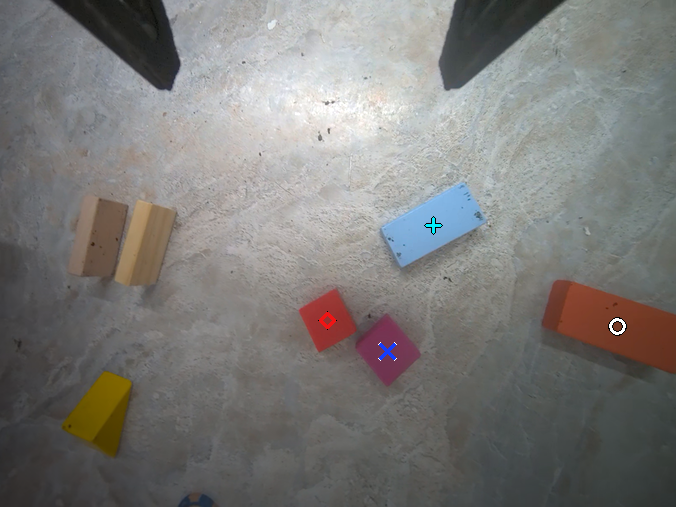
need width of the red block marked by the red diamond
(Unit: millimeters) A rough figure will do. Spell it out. thirty-one millimetres
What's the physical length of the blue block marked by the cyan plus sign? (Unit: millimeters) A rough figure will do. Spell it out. sixty millimetres
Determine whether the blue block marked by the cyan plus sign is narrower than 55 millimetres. yep
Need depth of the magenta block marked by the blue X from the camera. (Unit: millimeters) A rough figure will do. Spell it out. one hundred eighty-four millimetres
